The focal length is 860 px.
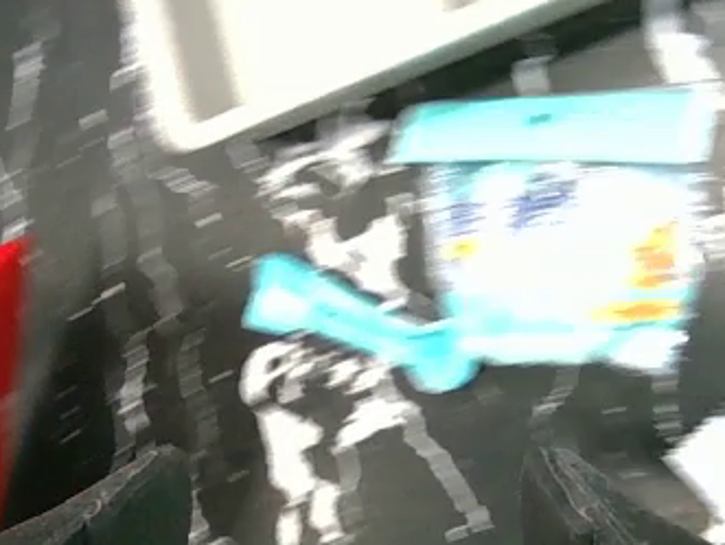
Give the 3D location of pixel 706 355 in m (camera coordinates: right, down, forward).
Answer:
(0.089, 0.021, 0.218)

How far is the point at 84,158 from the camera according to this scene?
1.017 ft

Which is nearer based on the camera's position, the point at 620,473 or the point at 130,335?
the point at 620,473

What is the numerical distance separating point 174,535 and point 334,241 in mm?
139

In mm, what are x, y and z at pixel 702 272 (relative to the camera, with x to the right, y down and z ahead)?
(87, 0, 218)

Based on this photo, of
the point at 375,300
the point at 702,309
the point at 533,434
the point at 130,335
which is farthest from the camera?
the point at 130,335

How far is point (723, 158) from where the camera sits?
0.707 feet

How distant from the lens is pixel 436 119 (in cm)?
24.1

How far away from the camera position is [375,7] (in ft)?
0.840

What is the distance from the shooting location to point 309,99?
9.07 inches

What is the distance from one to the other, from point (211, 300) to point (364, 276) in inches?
2.25

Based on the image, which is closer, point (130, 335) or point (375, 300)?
point (375, 300)

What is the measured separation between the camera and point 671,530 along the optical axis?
9.8 cm

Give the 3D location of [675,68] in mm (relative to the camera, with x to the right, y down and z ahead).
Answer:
(79, -51, 221)

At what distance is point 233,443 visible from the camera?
0.934ft

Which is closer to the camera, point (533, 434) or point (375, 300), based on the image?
point (533, 434)

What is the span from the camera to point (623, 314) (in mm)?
216

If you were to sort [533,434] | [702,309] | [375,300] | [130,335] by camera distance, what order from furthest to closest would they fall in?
[130,335], [375,300], [533,434], [702,309]

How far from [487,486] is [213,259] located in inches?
4.53

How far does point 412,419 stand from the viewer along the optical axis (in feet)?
0.838

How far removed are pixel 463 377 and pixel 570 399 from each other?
0.030 m

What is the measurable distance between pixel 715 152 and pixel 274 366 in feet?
0.474

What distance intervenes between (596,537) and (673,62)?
0.158 metres
